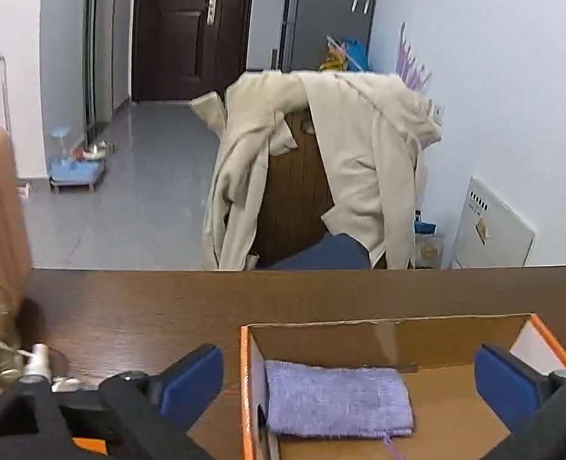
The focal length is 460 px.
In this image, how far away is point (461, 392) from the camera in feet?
1.490

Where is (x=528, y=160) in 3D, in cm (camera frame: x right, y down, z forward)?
(71.1, -20.8, 120.4)

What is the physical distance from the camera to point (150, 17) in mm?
4113

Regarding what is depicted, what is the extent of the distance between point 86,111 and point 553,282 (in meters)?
3.447

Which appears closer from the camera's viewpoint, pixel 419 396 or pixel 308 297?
pixel 419 396

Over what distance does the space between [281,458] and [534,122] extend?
118.9cm

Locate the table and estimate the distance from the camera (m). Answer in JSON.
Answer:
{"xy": [137, 301], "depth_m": 0.573}

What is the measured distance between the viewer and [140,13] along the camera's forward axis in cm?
408.1

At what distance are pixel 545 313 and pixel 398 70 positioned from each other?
1991 millimetres

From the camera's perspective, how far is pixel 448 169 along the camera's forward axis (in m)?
1.734

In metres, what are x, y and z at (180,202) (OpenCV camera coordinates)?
(-0.578, -0.156, 2.565)

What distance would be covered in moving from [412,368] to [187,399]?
1.349ft

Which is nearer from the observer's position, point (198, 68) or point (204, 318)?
point (204, 318)

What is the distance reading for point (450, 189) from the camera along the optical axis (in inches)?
67.47

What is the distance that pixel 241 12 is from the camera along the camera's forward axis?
164.58 inches

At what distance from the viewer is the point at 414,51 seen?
6.770 ft

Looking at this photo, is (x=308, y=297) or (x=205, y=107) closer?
(x=308, y=297)

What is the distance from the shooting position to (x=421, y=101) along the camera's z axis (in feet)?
3.563
